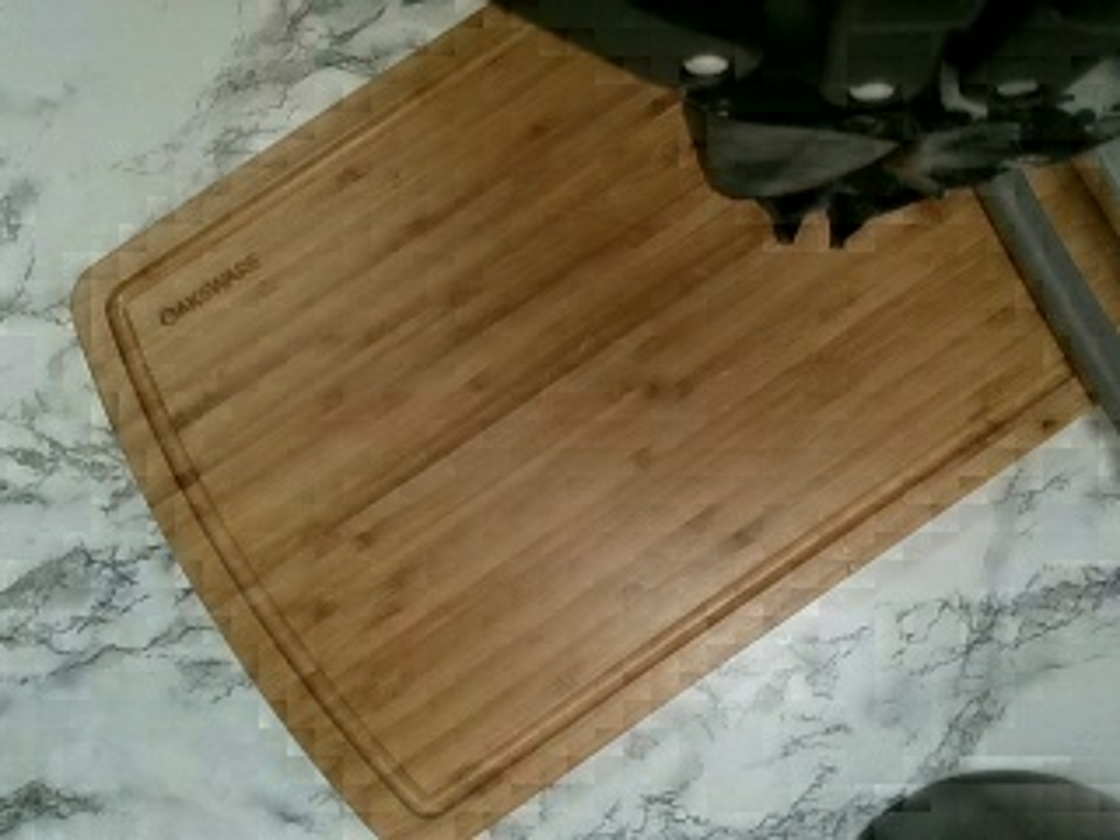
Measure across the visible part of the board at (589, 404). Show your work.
Physical size ≈ 28.9 cm
Opposite edges: (368, 84), (750, 637)
Size in pixels = sqrt((750 - 368)^2 + (637 - 84)^2) = 672 px
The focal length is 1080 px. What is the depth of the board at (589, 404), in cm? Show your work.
Distance from the camera = focal length * physical size / size in pixels = 1080 * 28.9 / 672 = 46.4 cm
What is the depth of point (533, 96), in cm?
47.1
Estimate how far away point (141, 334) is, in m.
0.47
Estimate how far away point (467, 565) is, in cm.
45.3
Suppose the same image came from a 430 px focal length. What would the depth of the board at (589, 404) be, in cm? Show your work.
Distance from the camera = focal length * physical size / size in pixels = 430 * 28.9 / 672 = 18.5 cm
